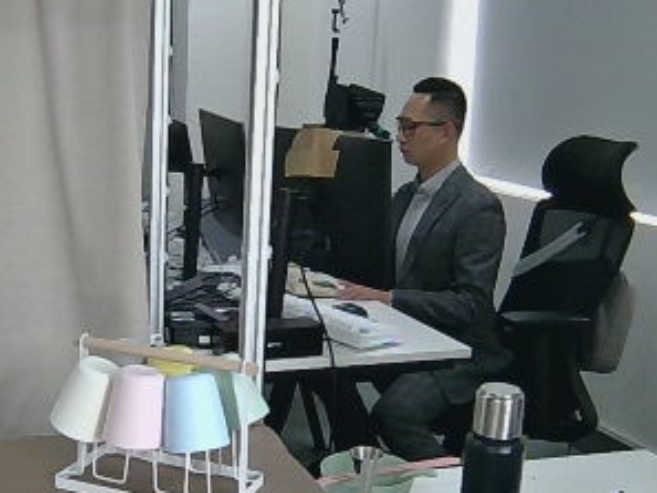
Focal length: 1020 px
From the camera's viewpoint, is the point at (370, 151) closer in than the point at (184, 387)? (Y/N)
N

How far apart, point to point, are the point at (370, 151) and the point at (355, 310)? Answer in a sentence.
The point at (355, 310) lies at a distance from the point at (370, 151) of about 0.51 m.

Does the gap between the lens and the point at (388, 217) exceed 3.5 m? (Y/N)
N

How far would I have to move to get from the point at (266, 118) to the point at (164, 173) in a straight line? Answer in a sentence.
The segment joining the point at (266, 118) and the point at (164, 173) has a length of 0.63 m.

